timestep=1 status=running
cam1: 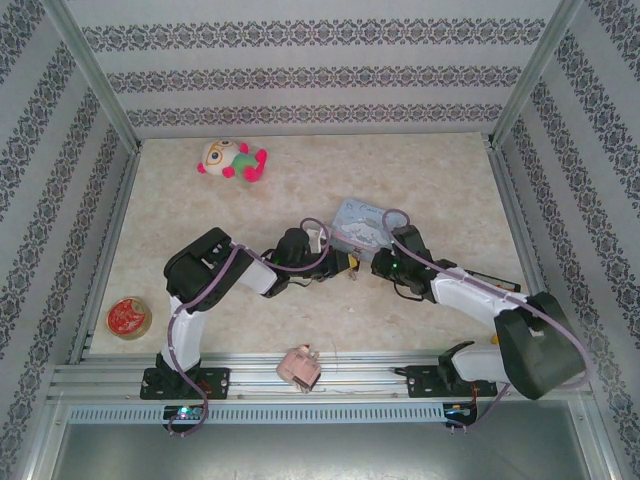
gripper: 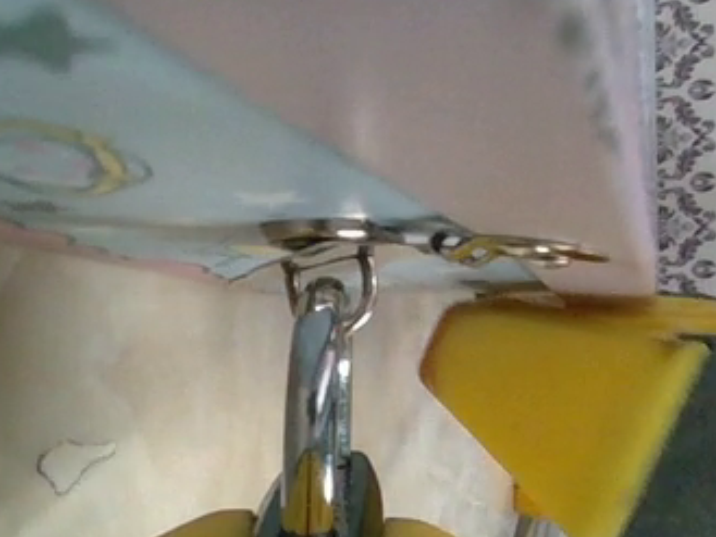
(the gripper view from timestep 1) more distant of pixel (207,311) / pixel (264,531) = pixel (207,311)
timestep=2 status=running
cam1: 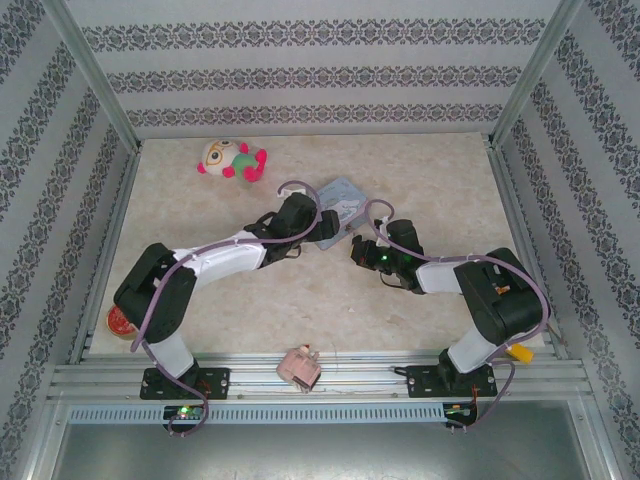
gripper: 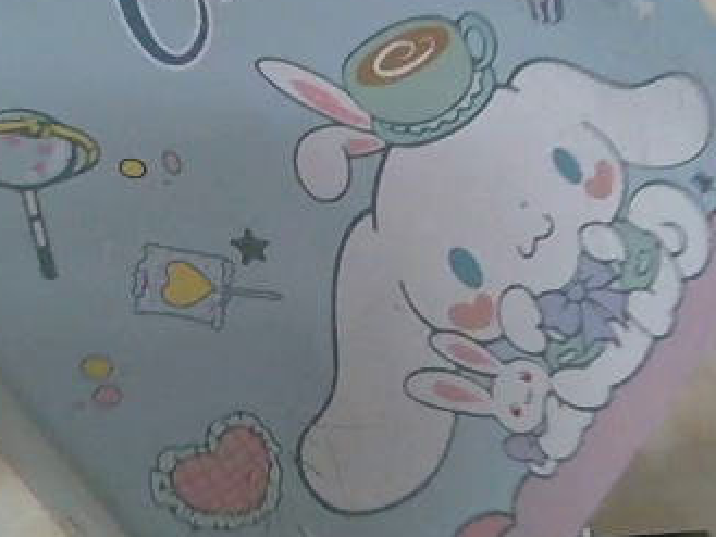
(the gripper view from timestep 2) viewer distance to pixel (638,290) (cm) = 16.8
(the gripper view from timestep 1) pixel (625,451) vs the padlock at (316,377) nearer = padlock at (316,377)
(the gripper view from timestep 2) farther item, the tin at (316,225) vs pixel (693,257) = pixel (693,257)
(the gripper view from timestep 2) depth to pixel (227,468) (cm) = 12.2
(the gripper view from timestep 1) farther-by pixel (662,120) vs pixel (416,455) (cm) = 28.2
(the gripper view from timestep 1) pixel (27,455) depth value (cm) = 10.8
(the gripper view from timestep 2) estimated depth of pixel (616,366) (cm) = 16.0
